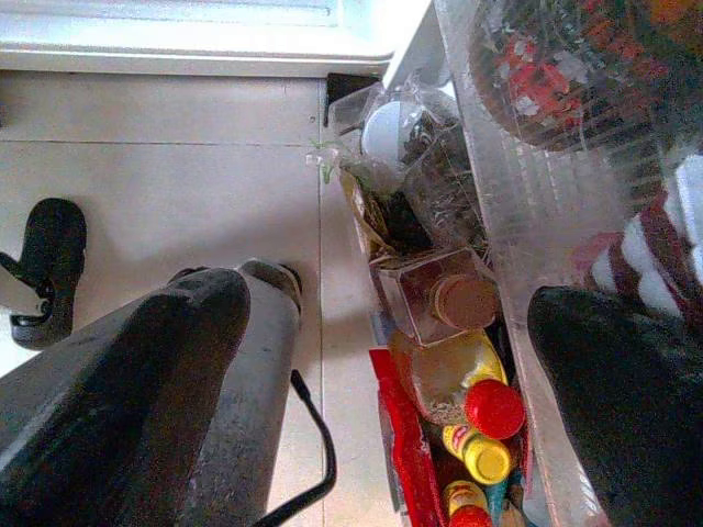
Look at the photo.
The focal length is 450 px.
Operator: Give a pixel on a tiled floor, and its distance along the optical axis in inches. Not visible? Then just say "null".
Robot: (165, 177), 24 inches
